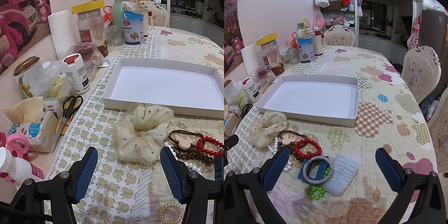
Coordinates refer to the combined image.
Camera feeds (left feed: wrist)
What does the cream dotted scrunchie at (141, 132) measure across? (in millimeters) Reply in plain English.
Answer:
The estimated width of the cream dotted scrunchie at (141, 132) is 98 mm.
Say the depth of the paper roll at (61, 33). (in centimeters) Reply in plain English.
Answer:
Relative to the camera, the paper roll at (61, 33) sits at a depth of 33.8 cm.
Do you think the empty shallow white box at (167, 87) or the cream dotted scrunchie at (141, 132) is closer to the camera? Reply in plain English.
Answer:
When the empty shallow white box at (167, 87) and the cream dotted scrunchie at (141, 132) are compared by distance to the camera, the closer is the cream dotted scrunchie.
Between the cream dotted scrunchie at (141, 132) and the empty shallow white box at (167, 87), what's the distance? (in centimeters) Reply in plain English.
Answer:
From the cream dotted scrunchie at (141, 132) to the empty shallow white box at (167, 87) it is 17.9 cm.
